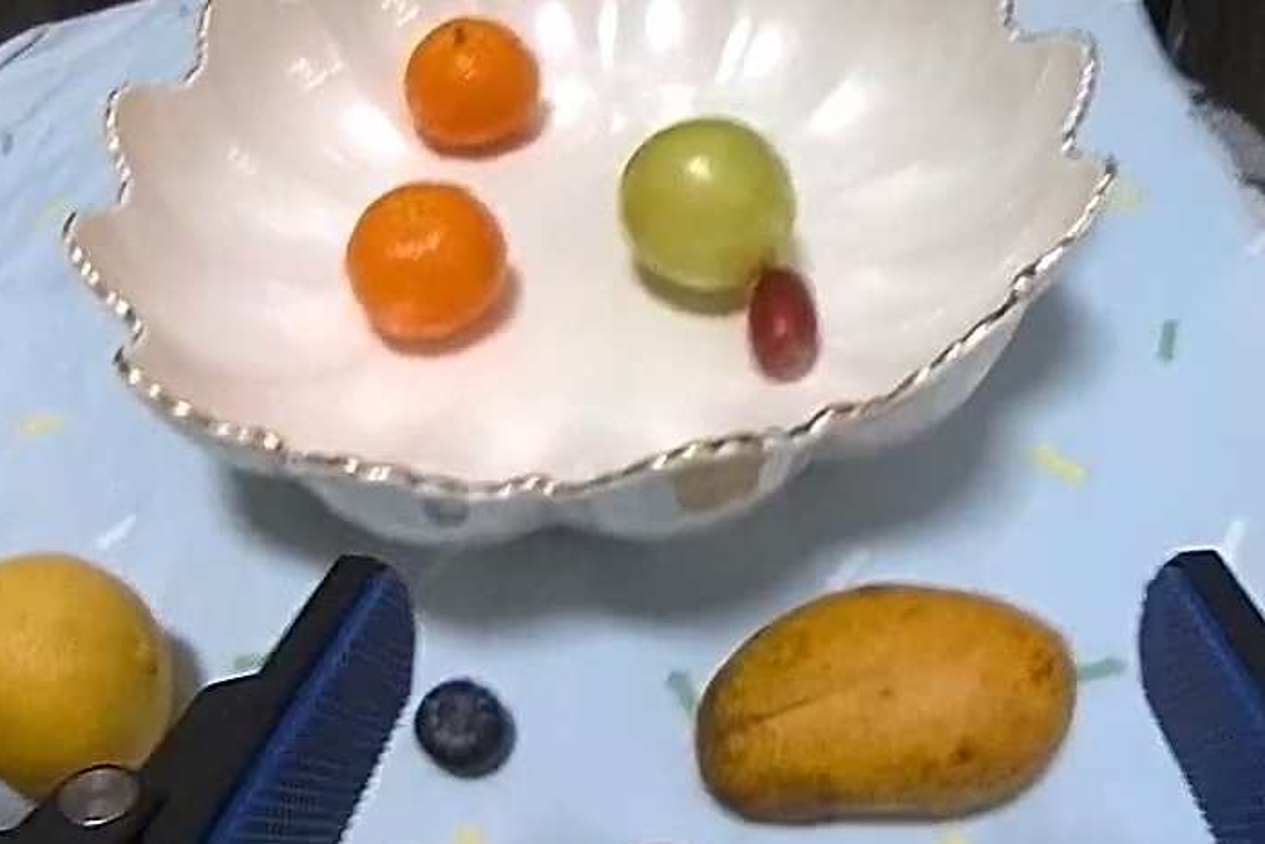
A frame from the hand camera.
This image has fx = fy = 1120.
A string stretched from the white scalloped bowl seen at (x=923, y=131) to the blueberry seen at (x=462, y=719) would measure 22.5 centimetres.
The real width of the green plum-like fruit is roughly 4.6 centimetres.
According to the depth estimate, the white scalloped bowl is 35.3 centimetres from the camera.
